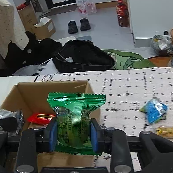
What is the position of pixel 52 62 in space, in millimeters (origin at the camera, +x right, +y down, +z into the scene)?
(-224, -160, 1077)

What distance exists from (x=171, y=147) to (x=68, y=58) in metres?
0.96

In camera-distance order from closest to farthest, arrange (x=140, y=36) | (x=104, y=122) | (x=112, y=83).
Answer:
(x=104, y=122)
(x=112, y=83)
(x=140, y=36)

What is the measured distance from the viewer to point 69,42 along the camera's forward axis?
112.0 centimetres

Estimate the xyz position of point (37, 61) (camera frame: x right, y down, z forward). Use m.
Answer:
(-0.405, -0.208, 1.339)

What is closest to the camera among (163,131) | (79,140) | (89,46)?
(79,140)

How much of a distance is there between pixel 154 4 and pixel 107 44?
0.56 meters

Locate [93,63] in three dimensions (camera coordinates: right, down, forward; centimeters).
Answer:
(4.3, -14.3, 106.0)

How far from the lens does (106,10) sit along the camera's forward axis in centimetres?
216.2

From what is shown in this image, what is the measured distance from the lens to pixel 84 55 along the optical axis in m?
1.08

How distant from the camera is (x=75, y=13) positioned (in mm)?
2367

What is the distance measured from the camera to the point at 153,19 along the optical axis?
1190mm

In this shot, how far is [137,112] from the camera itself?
32.6cm

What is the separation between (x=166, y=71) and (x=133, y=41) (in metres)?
1.07

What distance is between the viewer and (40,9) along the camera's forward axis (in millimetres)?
2860

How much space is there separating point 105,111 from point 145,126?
0.09 meters

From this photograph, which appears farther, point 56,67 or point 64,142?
point 56,67

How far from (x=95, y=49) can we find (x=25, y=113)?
0.89 meters

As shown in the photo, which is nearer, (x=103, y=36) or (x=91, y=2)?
(x=103, y=36)

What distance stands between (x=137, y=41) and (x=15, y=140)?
4.528ft

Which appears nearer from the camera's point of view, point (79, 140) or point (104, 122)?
point (79, 140)

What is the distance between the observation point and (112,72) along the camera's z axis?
16.73 inches

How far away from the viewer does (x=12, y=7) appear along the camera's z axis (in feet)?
2.38
